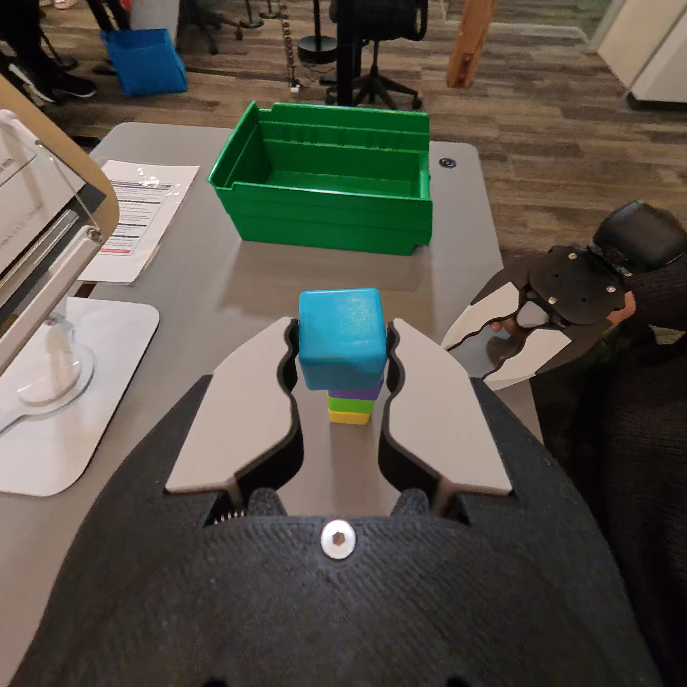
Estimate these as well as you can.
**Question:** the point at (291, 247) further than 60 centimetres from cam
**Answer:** No

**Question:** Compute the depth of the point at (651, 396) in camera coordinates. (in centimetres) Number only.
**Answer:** 29.6

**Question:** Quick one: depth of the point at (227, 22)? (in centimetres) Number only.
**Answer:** 267.2

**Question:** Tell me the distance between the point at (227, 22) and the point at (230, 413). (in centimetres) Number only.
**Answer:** 409.8

